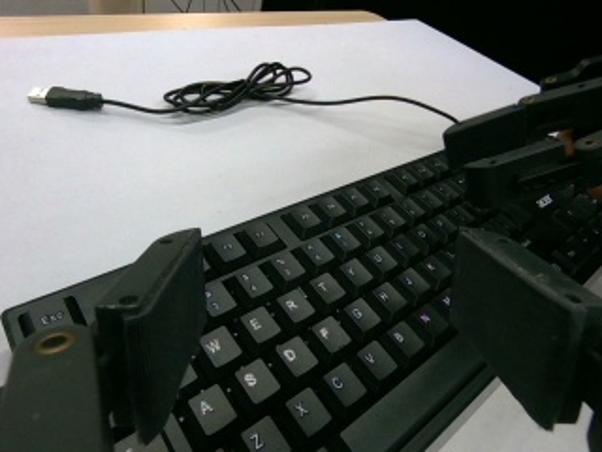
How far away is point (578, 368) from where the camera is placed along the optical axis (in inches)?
2.69

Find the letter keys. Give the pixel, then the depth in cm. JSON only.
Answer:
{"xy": [335, 330], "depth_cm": 17.3}

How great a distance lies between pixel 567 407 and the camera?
0.07 m

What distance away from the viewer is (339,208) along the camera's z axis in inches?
8.97

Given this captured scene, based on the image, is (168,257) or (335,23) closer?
(168,257)

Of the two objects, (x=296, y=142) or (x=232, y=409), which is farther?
(x=296, y=142)

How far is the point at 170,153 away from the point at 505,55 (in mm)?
863

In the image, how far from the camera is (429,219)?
24.9 centimetres

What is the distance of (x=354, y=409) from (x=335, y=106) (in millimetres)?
275

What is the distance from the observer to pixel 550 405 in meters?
0.07

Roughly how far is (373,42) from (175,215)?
395 mm

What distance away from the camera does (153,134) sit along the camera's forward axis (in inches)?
10.96

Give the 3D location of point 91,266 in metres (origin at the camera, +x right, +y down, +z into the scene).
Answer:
(-0.100, 0.019, 0.193)

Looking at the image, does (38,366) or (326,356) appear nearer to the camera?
(38,366)

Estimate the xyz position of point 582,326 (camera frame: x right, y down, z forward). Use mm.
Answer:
(46, 16, 66)

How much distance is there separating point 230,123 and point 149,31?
7.90 inches

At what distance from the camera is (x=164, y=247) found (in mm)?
90

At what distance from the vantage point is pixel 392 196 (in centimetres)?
25.3
